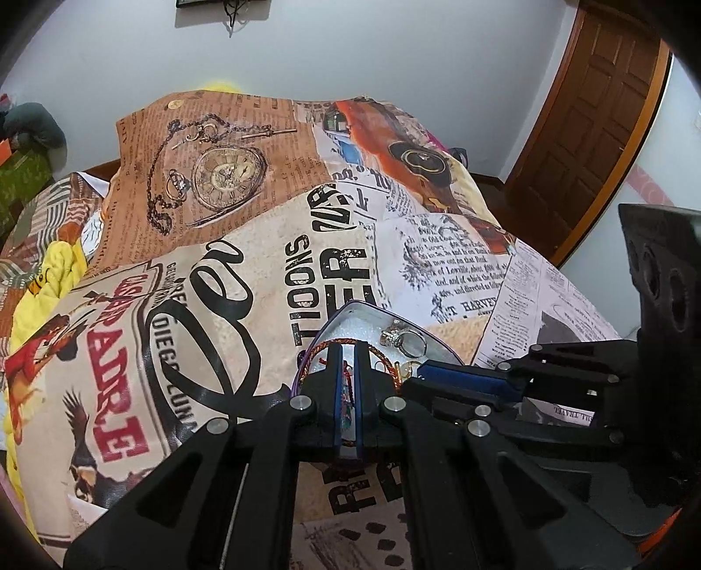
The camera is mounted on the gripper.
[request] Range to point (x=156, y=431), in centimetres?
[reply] 12 cm
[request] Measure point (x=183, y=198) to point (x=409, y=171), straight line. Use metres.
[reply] 0.45 m
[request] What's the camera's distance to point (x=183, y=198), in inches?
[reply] 13 in
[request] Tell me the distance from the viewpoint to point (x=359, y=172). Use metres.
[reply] 0.37 m
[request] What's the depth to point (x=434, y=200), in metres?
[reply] 0.52 m
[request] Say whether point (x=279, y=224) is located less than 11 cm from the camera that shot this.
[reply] no
